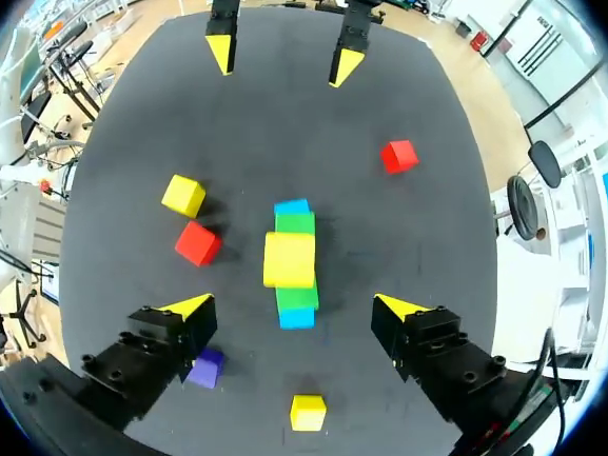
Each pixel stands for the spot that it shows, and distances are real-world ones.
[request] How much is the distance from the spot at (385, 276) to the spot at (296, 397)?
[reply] They're about 16.7 centimetres apart.
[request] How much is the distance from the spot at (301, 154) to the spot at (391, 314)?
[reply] They're about 20.5 centimetres apart.
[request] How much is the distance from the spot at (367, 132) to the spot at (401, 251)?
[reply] They're about 15.7 centimetres apart.
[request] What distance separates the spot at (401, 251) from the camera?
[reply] Approximately 23.9 centimetres.
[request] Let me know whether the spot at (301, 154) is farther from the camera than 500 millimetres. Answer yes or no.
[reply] no
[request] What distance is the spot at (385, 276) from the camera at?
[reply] Depth: 23.1 centimetres.
